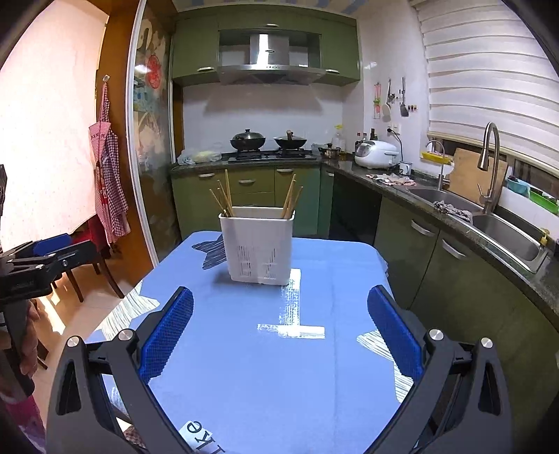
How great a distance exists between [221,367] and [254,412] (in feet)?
0.30

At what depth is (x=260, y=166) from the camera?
1.69 m

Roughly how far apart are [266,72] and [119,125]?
1.26m

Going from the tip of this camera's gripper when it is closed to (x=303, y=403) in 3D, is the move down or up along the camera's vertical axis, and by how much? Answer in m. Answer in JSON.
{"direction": "down", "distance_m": 0.199}

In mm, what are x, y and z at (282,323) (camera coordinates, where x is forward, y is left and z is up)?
(364, -8, -169)

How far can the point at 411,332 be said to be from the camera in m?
0.07

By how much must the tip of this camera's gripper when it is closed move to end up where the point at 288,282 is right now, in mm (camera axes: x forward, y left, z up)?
(339, -23, -79)

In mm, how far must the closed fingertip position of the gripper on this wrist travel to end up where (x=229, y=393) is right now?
232

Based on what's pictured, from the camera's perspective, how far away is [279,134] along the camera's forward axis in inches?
82.98

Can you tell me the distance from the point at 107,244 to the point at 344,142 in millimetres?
2412

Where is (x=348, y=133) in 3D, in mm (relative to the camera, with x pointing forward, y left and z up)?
(2042, -749, 1032)

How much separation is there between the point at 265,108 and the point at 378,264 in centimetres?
201.1

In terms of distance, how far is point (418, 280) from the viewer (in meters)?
0.74

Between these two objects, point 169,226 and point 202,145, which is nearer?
point 169,226

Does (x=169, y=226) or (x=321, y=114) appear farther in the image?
(x=321, y=114)

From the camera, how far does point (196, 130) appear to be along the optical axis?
6.349 ft

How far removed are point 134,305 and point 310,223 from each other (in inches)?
69.13

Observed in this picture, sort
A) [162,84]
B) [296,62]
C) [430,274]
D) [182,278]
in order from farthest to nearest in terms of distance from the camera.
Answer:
1. [296,62]
2. [162,84]
3. [430,274]
4. [182,278]

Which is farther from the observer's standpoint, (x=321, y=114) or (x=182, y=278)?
(x=321, y=114)

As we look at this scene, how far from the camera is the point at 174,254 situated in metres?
0.58

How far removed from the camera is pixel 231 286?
458 mm

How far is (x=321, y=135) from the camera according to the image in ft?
7.12

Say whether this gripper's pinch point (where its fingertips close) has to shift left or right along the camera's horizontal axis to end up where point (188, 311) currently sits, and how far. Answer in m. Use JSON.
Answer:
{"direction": "left", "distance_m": 0.049}

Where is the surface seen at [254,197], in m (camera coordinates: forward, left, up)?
(1.799, 0.196, 0.282)

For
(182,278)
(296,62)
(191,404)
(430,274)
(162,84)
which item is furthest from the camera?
(296,62)

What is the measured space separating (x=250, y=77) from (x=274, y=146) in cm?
79.0

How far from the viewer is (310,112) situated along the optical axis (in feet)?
6.72
